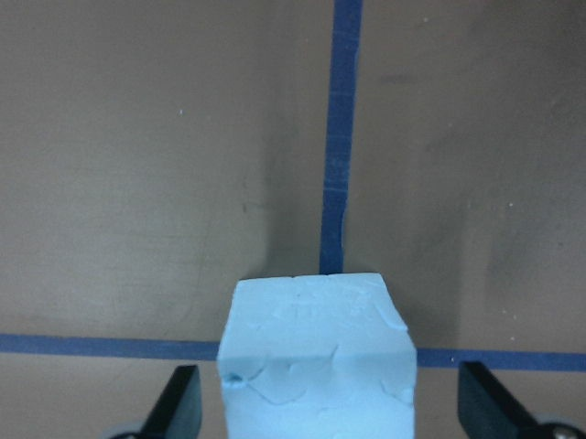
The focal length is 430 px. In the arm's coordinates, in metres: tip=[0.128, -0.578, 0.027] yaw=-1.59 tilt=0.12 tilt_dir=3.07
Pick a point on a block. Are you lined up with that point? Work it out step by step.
Block: at (318, 357)
Going straight down, the gripper lands at: (326, 372)
Error right in the picture: about -0.004 m
Error up in the picture: about 0.024 m
Picture right, in the arm's axes = (cos(yaw), sin(yaw)) = (cos(-1.59), sin(-1.59)) = (-0.019, -1.000)
Picture up, in the arm's axes = (-sin(yaw), cos(yaw)) = (1.000, -0.019)
Move = error right * picture right + error up * picture up = -0.004 * (-0.019, -1.000) + 0.024 * (1.000, -0.019) = (0.024, 0.004) m
Target = tip + move = (0.128, -0.578) + (0.024, 0.004) = (0.152, -0.574) m
Length of the move = sqrt(0.024^2 + 0.004^2) = 0.024 m
Lined up (within 0.02 m)? 0.024 >= 0.02, so no
